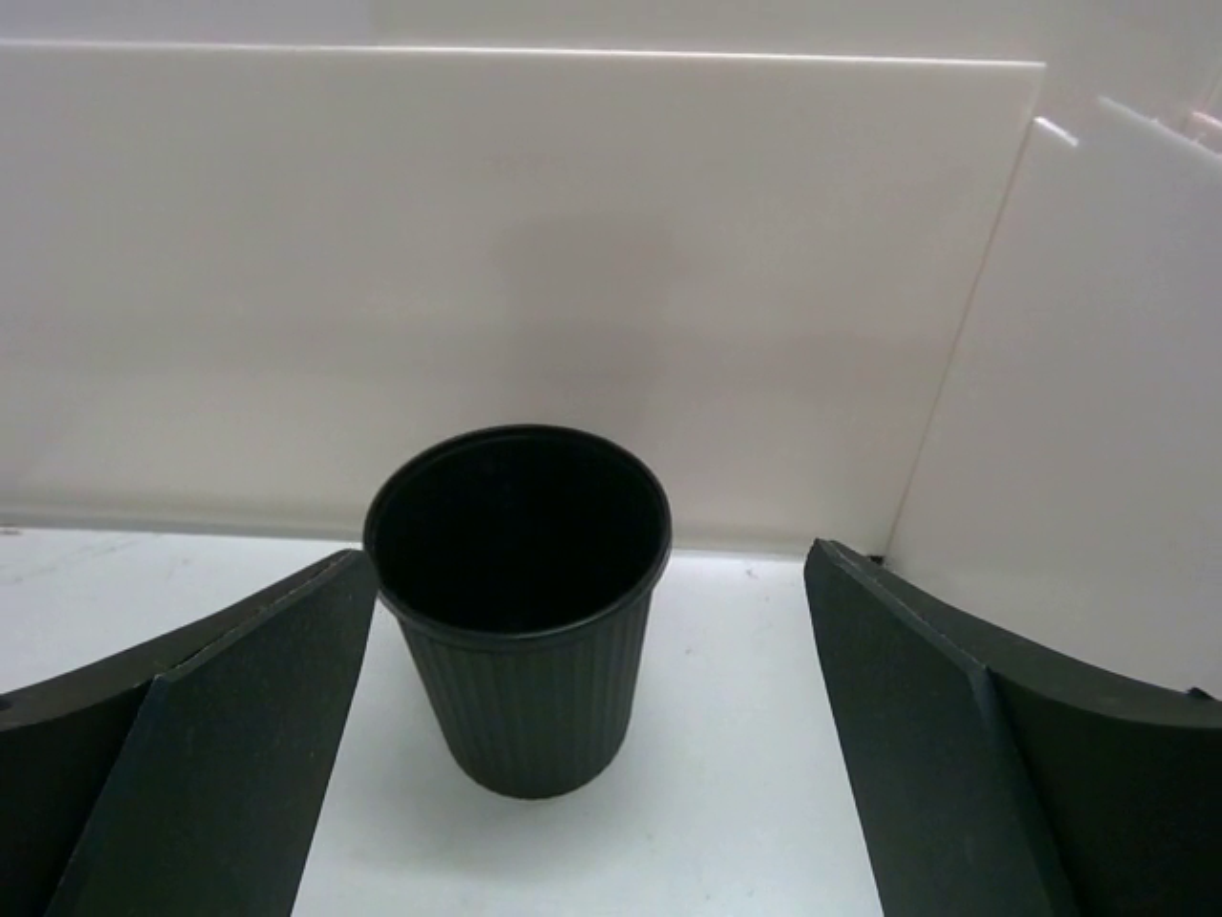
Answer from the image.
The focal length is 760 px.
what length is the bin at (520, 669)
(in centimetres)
32 centimeters.
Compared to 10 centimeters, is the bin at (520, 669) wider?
Yes.
